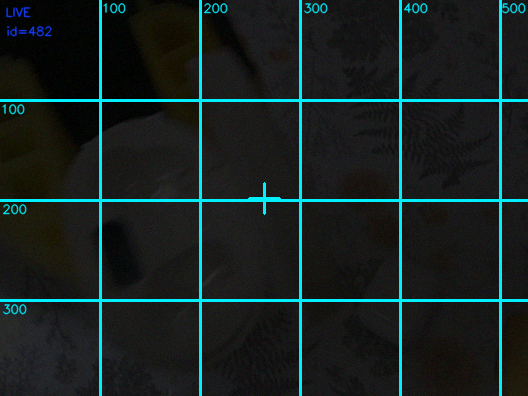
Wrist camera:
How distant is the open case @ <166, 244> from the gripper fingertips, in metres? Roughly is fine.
0.04 m
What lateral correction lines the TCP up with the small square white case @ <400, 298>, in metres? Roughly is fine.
0.14 m to the right
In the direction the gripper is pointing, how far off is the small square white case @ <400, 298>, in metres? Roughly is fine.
0.24 m
